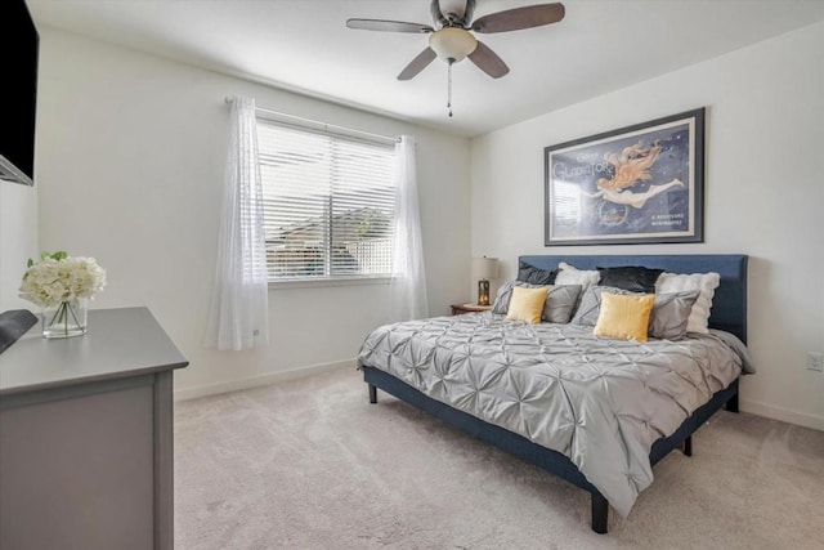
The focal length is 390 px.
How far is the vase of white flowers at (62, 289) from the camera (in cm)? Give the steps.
Edges: (20, 284), (106, 284)
Real span ≈ 28.9 cm
Apparent span = 106 - 20 = 86 px
Depth = focal length · real span / apparent span = 390 · 28.9 / 86 = 131.1 cm
